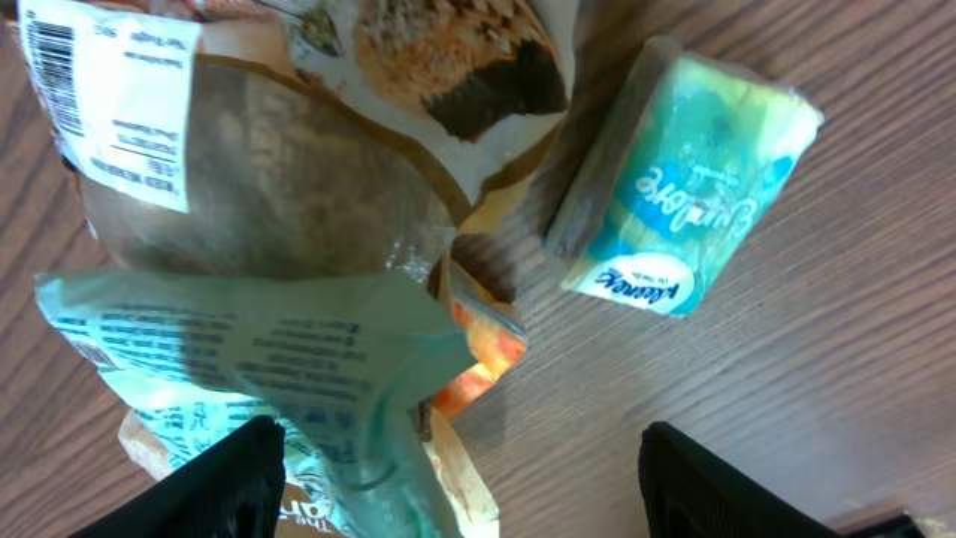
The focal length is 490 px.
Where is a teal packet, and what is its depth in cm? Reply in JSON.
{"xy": [708, 133], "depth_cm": 12.4}
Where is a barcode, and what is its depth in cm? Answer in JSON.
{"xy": [51, 36], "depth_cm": 10.0}
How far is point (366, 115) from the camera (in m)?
0.099
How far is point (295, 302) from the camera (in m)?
0.099
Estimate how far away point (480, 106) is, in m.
0.102
